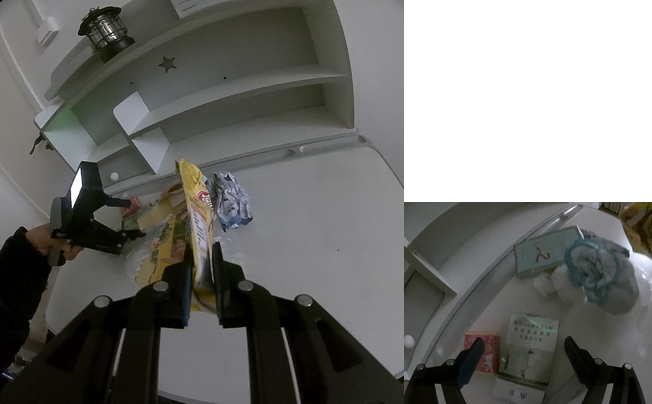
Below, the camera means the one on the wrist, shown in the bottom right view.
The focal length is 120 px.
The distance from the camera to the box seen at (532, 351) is 12 centimetres.
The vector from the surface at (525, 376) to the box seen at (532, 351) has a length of 3 centimetres.
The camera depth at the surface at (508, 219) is 27 centimetres.
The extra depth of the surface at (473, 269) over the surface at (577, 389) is 10 centimetres.
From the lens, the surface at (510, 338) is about 13 centimetres away.
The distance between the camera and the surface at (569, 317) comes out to 13 centimetres.
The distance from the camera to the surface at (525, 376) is 10 centimetres.
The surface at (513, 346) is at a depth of 12 centimetres.
